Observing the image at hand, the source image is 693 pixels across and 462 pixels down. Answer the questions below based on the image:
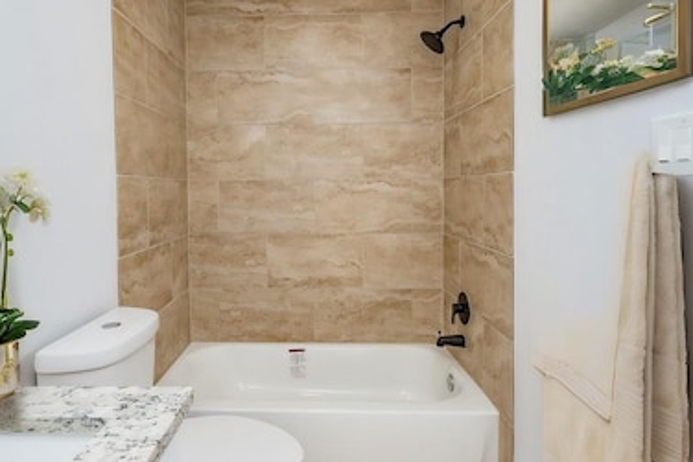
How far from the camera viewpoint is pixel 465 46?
2.33 m

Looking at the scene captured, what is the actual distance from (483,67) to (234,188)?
1.48 metres

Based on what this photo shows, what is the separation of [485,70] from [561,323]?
3.81 ft

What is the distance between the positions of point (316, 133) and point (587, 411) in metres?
1.95

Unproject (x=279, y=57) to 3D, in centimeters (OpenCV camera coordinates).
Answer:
(-39, -100, 264)

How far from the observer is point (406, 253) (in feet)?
9.17

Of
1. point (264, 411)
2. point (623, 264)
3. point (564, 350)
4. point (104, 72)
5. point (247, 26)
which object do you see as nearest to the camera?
point (623, 264)

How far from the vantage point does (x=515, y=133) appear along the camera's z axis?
1.82m

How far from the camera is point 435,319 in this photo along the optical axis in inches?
112

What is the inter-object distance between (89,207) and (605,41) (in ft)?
5.27

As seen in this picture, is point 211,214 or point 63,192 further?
point 211,214

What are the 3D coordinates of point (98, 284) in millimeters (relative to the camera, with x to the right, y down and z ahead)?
(-869, 182, 1610)

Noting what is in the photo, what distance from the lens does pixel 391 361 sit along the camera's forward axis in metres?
2.78

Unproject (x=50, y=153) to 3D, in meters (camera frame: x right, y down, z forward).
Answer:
(-0.88, -0.23, 1.32)

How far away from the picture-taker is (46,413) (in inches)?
34.4

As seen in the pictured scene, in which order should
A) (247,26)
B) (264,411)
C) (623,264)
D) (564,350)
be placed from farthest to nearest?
(247,26)
(264,411)
(564,350)
(623,264)

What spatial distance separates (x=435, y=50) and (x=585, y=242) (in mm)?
1579

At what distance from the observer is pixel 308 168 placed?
2721 millimetres

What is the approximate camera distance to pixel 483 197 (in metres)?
2.15

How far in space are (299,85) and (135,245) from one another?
4.30 feet

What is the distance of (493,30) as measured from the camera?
6.49 ft

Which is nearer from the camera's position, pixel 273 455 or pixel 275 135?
pixel 273 455

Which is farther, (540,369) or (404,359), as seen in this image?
(404,359)
